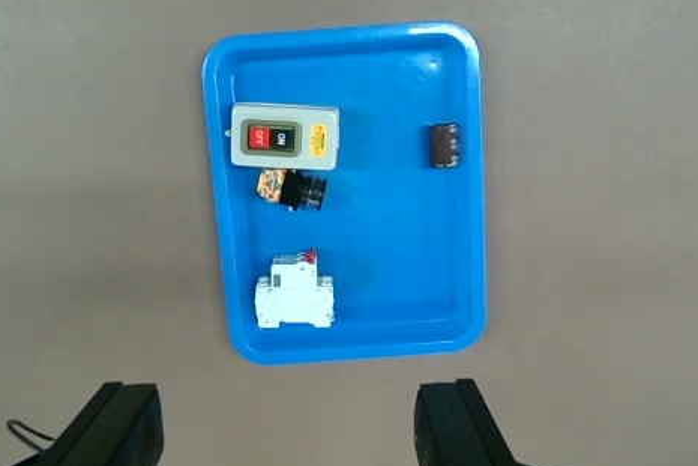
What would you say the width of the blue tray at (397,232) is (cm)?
26.3
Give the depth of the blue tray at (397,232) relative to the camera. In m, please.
0.609
